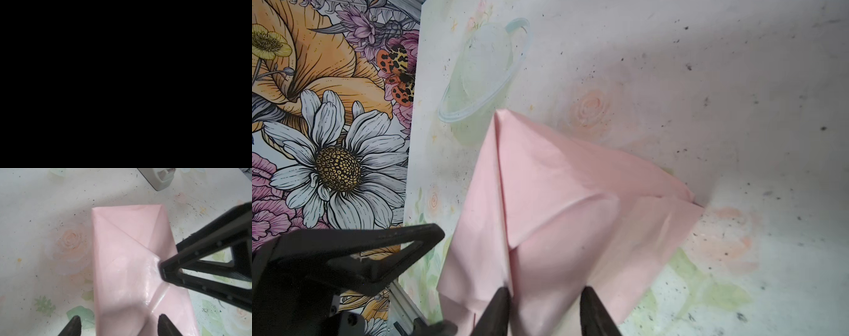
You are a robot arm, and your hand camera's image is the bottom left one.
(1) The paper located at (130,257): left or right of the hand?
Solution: Easy: right.
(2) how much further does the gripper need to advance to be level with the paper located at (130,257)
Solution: Roughly 39 millimetres.
